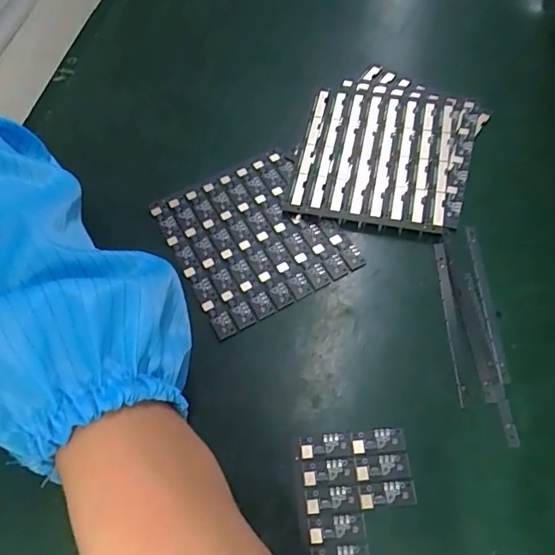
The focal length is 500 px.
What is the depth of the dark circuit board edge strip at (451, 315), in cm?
27.1
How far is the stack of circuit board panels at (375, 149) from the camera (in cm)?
32.5
